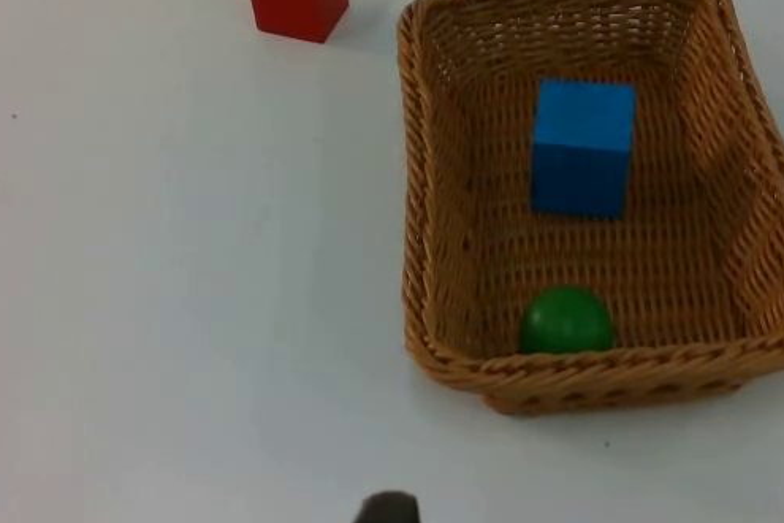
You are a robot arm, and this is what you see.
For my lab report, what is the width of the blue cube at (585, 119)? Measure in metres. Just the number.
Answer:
0.048
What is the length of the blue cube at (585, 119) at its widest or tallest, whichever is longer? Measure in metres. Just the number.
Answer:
0.069
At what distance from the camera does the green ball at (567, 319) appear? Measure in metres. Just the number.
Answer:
0.435
